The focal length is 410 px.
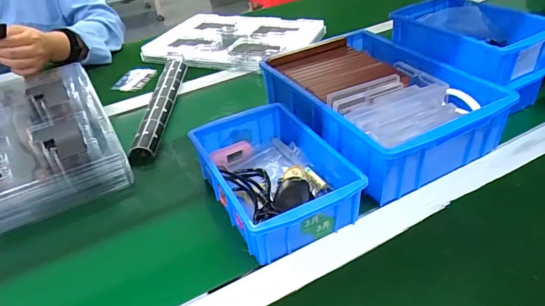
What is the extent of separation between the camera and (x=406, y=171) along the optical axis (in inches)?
17.87

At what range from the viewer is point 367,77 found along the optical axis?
0.59m

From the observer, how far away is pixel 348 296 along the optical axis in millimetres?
376

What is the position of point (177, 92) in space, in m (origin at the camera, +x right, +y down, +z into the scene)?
(-0.172, -0.109, 0.742)

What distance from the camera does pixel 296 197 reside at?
458 mm

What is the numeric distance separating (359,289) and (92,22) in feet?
2.72

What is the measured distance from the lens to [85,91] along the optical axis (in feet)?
2.16

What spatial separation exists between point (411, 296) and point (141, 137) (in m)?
0.41

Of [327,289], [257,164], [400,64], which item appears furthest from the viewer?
[400,64]

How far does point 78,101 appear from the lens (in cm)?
63.7

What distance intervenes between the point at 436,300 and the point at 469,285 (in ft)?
0.12

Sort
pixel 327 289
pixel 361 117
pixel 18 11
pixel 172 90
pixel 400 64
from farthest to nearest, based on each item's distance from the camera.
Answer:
pixel 18 11, pixel 172 90, pixel 400 64, pixel 361 117, pixel 327 289

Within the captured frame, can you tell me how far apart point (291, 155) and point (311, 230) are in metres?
0.13

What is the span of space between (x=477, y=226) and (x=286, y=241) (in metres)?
0.20

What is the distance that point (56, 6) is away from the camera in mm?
925

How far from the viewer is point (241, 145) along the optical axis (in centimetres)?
54.4

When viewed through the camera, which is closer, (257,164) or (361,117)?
(361,117)

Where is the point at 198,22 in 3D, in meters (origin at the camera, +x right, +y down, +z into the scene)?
(-0.178, -0.313, 0.981)

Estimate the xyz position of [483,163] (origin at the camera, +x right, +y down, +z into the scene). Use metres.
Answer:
(0.269, 0.014, 0.522)

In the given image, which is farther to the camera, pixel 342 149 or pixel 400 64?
pixel 400 64

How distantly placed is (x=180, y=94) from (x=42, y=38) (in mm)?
272

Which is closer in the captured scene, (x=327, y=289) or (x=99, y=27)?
(x=327, y=289)

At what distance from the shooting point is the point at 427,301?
1.210 feet
